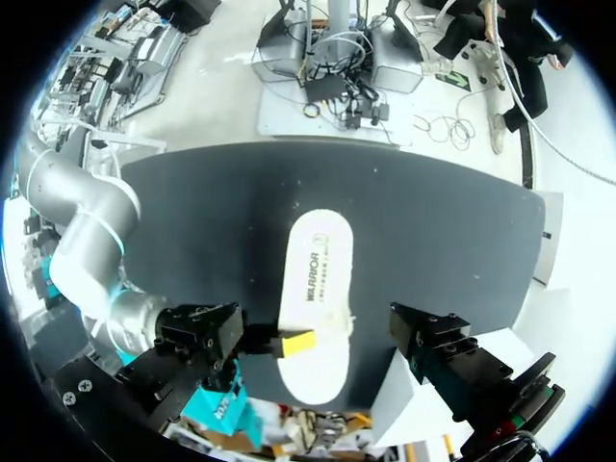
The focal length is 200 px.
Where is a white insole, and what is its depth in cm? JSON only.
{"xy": [320, 249], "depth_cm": 20.3}
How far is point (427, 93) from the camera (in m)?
0.859
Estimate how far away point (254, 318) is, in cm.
38.6
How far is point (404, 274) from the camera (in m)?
0.332
